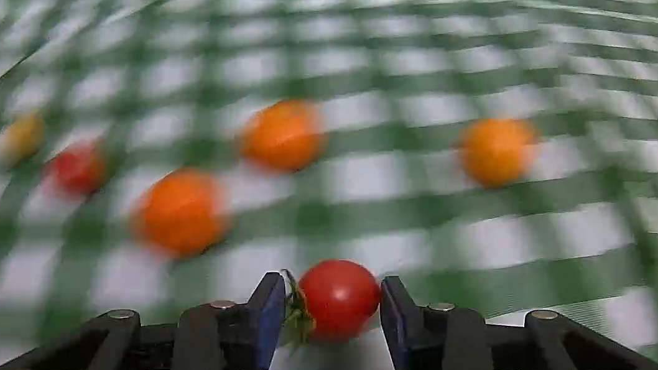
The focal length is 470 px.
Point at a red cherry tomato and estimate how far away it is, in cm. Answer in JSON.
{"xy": [340, 289], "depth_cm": 13.3}
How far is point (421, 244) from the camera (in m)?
0.219
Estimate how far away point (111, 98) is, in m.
0.309
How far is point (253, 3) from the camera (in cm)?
40.9
